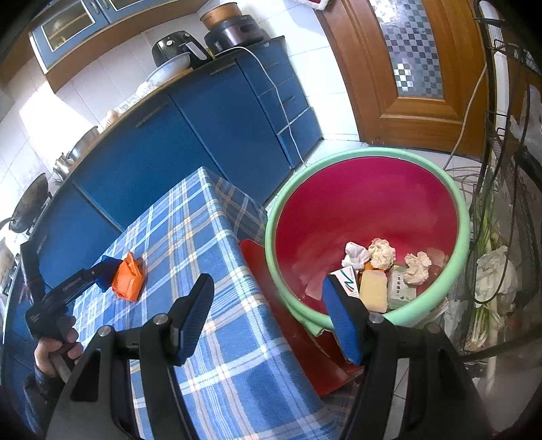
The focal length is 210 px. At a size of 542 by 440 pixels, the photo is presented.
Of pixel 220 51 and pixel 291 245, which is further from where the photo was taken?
pixel 220 51

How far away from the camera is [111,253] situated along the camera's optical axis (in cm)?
41.8

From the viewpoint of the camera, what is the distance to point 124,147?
55.3 cm

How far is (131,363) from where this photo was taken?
0.179 meters

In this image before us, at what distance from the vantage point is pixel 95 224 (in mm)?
538

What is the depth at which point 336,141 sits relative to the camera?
1.275 metres

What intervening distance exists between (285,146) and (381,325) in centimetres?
114.8

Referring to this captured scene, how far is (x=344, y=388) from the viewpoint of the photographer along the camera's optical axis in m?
0.205

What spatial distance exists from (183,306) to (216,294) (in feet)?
0.402

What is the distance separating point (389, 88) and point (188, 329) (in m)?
1.159

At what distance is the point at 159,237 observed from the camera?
1.101 feet

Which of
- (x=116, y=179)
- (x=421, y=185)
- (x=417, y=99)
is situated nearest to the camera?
(x=421, y=185)

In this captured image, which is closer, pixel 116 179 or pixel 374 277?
pixel 374 277

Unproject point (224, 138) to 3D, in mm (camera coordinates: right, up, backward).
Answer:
(-194, 371, -836)

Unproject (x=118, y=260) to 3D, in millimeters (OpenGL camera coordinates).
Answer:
(-271, -67, -300)

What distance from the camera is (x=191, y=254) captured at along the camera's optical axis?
260 millimetres

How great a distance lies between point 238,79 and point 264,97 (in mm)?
178
